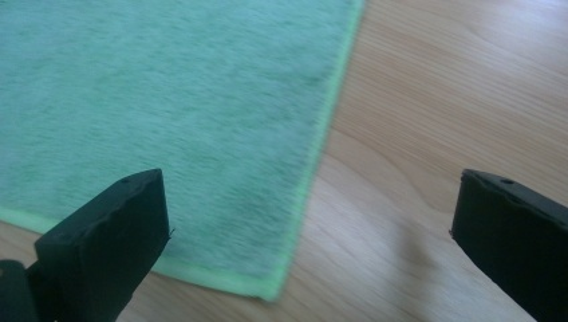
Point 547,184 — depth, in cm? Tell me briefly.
Looking through the camera, point 547,184 is about 12.0 centimetres away.

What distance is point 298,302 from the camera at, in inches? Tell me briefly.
From where the picture was taken, point 298,302 is about 4.2 inches away.

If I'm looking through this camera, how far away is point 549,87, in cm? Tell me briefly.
The camera sees point 549,87 at a depth of 14.1 centimetres.

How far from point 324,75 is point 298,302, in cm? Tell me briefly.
Point 298,302 and point 324,75 sit about 10.9 centimetres from each other.

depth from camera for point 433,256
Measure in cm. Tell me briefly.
Point 433,256 appears at a camera distance of 11.1 centimetres.

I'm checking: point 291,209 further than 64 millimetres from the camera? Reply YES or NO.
YES

